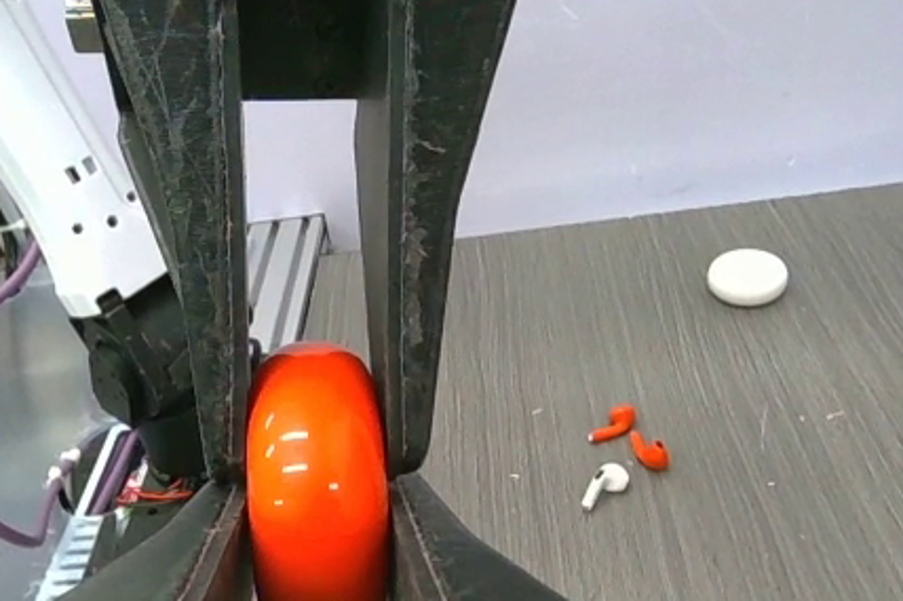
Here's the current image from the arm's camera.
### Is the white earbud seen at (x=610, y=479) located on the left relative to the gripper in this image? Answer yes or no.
no

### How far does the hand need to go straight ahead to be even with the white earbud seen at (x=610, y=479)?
about 17.2 centimetres

